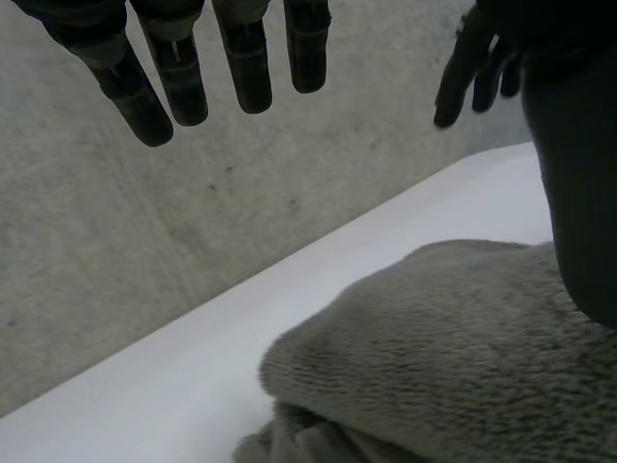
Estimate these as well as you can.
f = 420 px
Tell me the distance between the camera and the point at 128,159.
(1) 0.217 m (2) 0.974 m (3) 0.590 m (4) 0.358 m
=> 3
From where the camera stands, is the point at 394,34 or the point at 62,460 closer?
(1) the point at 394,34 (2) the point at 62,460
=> 2
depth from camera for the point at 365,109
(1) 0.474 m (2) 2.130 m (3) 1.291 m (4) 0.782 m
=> 4
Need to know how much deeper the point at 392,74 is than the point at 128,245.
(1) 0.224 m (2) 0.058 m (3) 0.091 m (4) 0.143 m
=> 1
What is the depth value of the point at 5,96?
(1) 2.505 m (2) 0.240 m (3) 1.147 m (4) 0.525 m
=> 4
